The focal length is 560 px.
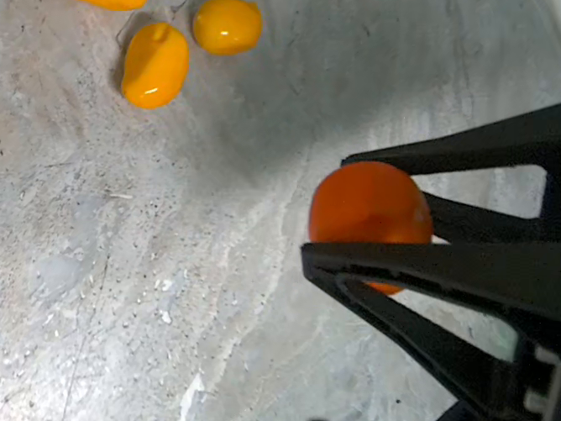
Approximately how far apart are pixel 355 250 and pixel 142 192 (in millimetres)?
87

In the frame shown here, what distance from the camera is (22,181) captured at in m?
0.200

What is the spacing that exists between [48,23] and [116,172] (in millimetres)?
65

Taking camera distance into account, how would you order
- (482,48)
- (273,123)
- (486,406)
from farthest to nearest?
1. (482,48)
2. (273,123)
3. (486,406)

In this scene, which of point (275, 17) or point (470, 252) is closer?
point (470, 252)

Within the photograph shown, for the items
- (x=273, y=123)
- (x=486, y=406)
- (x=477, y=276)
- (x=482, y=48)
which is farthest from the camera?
(x=482, y=48)

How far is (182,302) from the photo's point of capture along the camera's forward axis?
0.844 ft

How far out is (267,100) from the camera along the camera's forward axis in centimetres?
30.2

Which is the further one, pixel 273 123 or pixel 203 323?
pixel 273 123

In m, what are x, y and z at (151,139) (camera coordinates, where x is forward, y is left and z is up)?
(0.247, 0.054, 0.028)

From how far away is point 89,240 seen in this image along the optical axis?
222mm

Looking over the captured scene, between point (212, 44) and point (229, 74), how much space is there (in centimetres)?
2.4

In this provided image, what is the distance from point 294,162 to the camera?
12.38 inches

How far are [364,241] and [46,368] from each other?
0.395 ft

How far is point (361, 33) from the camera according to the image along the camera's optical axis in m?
0.364

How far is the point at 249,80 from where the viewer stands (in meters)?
0.294

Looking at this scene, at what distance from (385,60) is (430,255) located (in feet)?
0.685

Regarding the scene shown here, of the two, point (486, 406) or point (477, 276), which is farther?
point (486, 406)

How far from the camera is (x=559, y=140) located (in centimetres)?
21.4

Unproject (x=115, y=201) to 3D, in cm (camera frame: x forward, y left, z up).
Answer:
(23.2, 6.7, 0.2)

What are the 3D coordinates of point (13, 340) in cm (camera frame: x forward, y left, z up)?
(19.8, 9.5, -4.7)

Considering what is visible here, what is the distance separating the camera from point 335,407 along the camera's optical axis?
0.327 meters

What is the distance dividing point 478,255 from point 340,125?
6.51 inches
